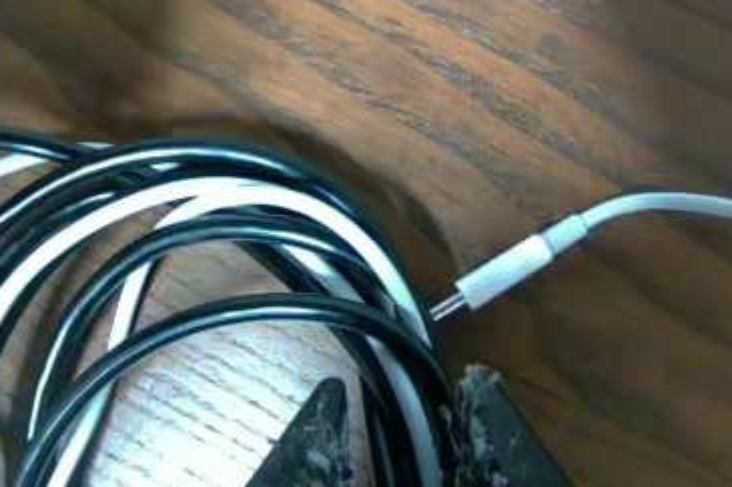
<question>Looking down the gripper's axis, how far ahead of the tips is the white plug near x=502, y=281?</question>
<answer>3 cm</answer>
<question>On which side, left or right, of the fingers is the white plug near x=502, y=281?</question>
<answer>Right</answer>
